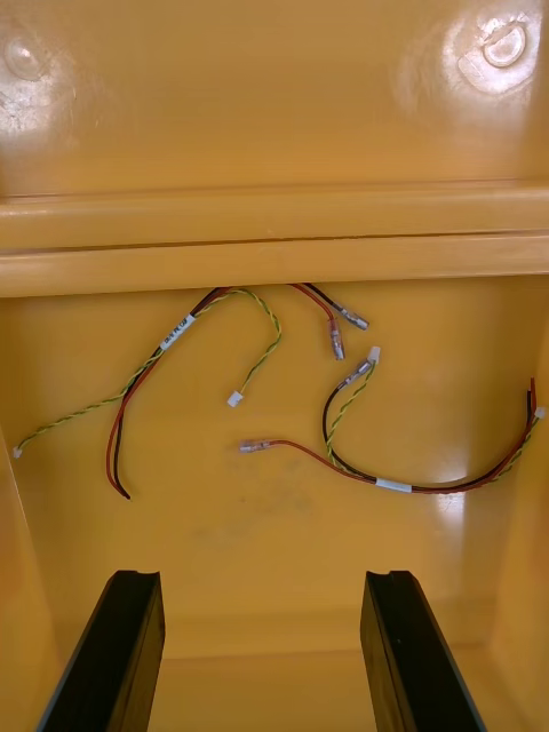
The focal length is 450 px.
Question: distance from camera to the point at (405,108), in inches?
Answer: Depth: 8.1 in.

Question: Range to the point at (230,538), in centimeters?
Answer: Approximately 28.0 cm.

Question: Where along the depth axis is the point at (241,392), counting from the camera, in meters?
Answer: Depth: 0.247 m.

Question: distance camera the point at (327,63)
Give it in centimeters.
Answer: About 19.8 cm from the camera.

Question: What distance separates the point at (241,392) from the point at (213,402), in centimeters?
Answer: Around 1.7 cm, point to point.

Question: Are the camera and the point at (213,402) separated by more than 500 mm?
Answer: Nope

